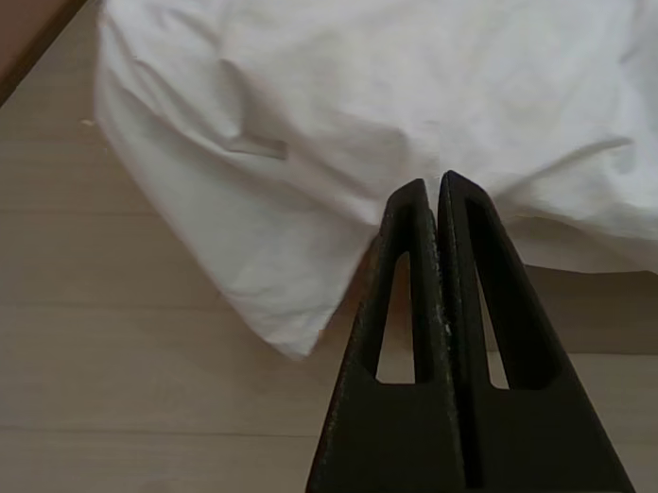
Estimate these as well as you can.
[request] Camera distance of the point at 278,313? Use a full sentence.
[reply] The z-distance from the camera to the point at 278,313 is 59.7 centimeters.
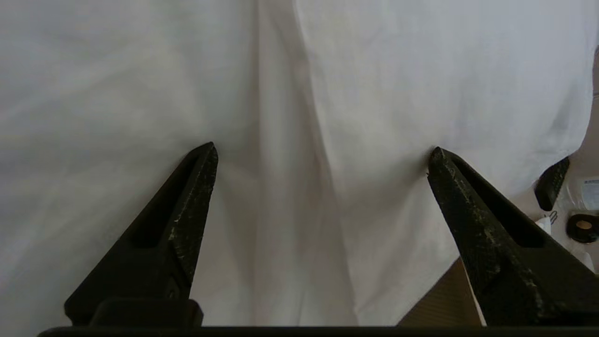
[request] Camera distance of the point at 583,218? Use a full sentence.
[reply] The z-distance from the camera to the point at 583,218 is 69.4 centimeters.
